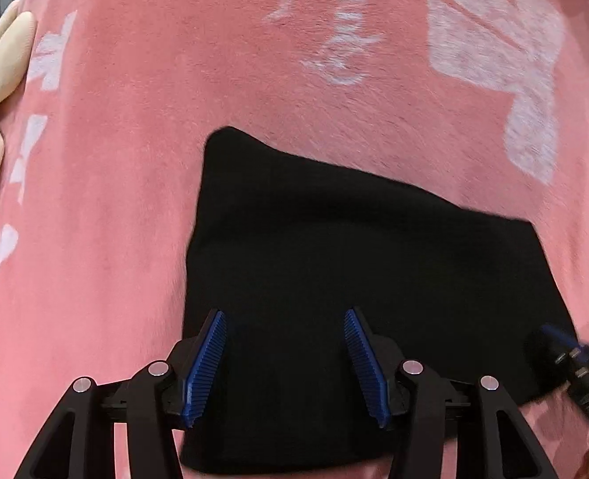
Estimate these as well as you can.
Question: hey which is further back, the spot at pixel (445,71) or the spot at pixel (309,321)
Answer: spot at pixel (445,71)

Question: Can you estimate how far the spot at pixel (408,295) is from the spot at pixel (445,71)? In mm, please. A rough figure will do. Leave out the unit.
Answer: 209

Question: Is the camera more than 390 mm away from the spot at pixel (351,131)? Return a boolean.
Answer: False

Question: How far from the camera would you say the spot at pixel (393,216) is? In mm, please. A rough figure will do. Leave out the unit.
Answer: 177

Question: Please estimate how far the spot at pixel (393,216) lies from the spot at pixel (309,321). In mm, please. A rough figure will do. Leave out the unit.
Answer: 90

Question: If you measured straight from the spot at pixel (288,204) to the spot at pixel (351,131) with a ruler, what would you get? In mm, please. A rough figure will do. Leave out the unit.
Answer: 88

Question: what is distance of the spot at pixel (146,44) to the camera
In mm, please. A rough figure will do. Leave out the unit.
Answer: 187

